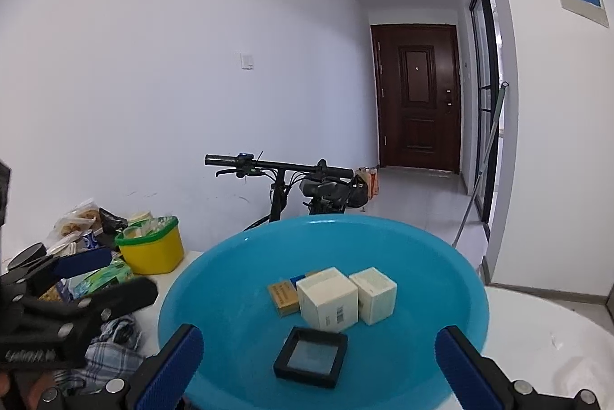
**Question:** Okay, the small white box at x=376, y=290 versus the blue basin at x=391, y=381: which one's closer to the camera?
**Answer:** The blue basin, it seems.

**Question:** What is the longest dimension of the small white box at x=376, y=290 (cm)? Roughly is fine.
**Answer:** 7 cm end to end.

